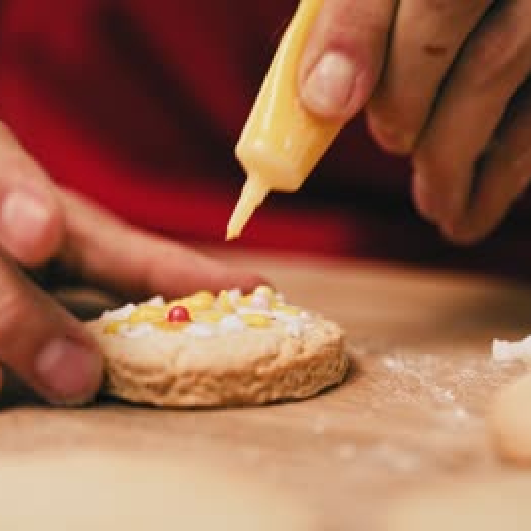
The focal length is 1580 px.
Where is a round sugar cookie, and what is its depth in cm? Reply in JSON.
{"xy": [218, 350], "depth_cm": 40.0}
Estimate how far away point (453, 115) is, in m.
0.45
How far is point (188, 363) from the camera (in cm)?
39.6
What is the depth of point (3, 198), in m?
0.38
